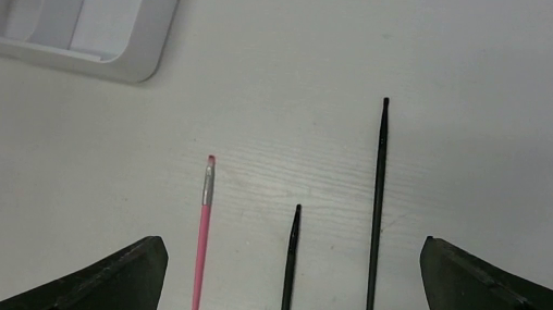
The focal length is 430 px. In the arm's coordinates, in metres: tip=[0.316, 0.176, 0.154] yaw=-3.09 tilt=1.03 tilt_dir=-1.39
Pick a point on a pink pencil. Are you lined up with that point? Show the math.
Pink pencil: at (204, 237)
Spot straight below the gripper: (341, 250)
Offset right in the picture ≈ -0.101 m
Offset up in the picture ≈ 0.010 m
Picture right, in the arm's axes = (cos(yaw), sin(yaw)) = (cos(-3.09), sin(-3.09)) = (-0.999, -0.052)
Picture up, in the arm's axes = (-sin(yaw), cos(yaw)) = (0.052, -0.999)
Move = offset right · picture right + offset up · picture up = -0.101 · (-0.999, -0.052) + 0.010 · (0.052, -0.999) = (0.101, -0.005) m
Target = tip + move = (0.316, 0.176) + (0.101, -0.005) = (0.417, 0.171) m
Length of the move = √(0.101² + (-0.005)²) = 0.101 m
Lined up (within 0.02 m)? 0.101 ≥ 0.02, so no
